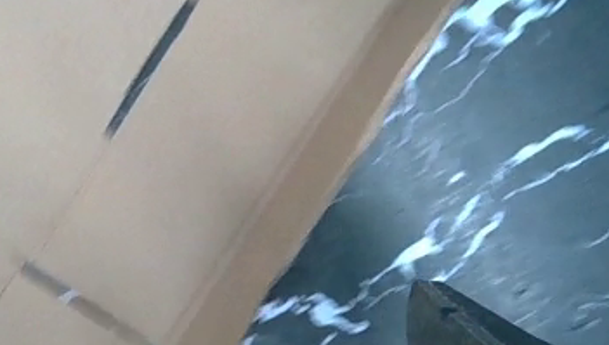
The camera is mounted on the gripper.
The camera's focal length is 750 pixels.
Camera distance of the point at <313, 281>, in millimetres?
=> The distance between the lens and the point at <313, 281> is 280 mm.
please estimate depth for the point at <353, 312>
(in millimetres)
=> The point at <353, 312> has a depth from the camera of 280 mm.
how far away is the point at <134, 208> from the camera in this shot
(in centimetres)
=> The z-distance from the camera to the point at <134, 208> is 28.1 cm.
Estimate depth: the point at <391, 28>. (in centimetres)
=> Seen from the camera, the point at <391, 28> lies at a depth of 27.7 cm.
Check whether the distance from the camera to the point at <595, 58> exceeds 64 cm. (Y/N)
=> N
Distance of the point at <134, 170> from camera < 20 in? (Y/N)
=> Y
